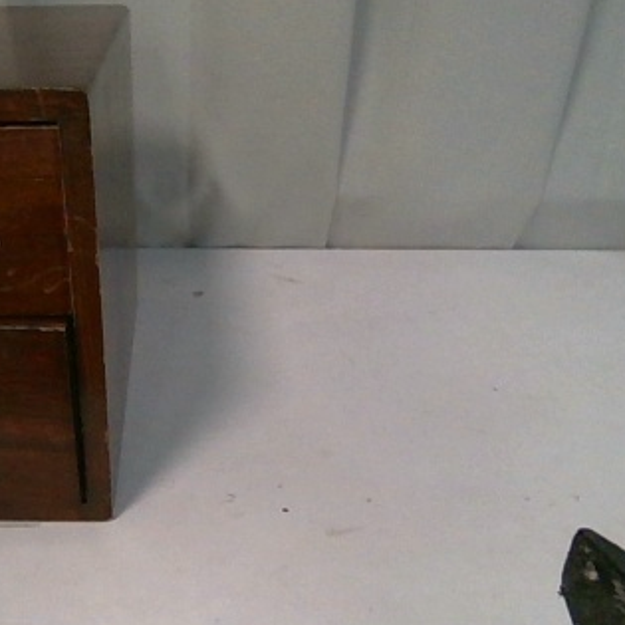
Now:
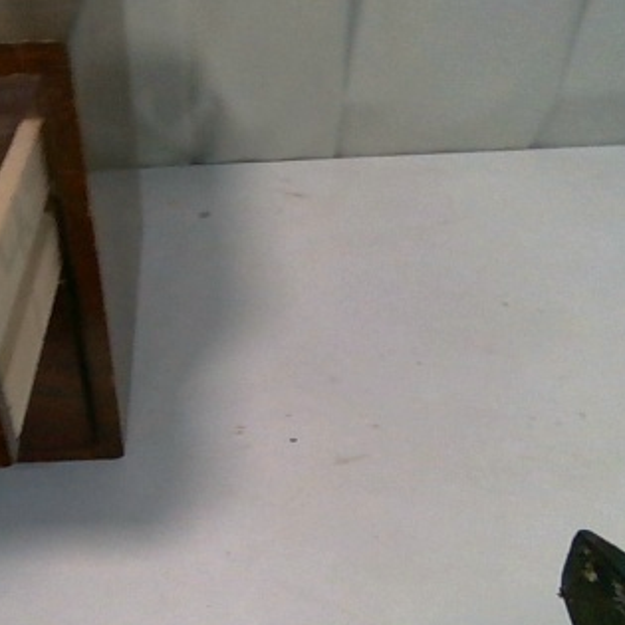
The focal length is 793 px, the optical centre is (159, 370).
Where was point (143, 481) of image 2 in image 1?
[131, 544]
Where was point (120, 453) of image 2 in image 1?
[107, 516]
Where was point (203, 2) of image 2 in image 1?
[206, 92]
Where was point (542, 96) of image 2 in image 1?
[526, 198]
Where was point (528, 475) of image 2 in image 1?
[525, 554]
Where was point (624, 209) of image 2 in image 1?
[606, 307]
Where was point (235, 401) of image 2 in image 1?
[226, 470]
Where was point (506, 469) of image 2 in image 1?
[502, 547]
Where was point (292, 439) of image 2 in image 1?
[284, 509]
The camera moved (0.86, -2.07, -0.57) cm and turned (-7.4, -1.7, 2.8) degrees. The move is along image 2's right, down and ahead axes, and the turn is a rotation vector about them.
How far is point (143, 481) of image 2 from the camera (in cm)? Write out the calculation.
In image 1: (131, 544)
Lens distortion: small
With the camera's turn undone = (131, 544) rotated by (7.4, 1.7, -2.8) degrees = (161, 440)
Disparity in y = 440 - 481 = -41 px
Pixels from centre = 440 - 370 = 70 px
Depth = (focal length · move down - pixels from centre · move ahead) / disparity = (793 · (-2.07) - 70 · (-0.57)) / (-41) = (-1641.51 - (-39.9)) / (-41) = -1601.61 / (-41) = 39.1 cm
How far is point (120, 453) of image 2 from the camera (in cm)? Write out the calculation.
In image 1: (107, 516)
Lens distortion: small
With the camera's turn undone = (107, 516) rotated by (7.4, 1.7, -2.8) degrees = (136, 414)
Disparity in y = 414 - 453 = -39 px
Pixels from centre = 414 - 370 = 44 px
Depth = (focal length · move down - pixels from centre · move ahead) / disparity = (793 · (-2.07) - 44 · (-0.57)) / (-39) = (-1641.51 - (-25.08)) / (-39) = -1616.43 / (-39) = 41.4 cm
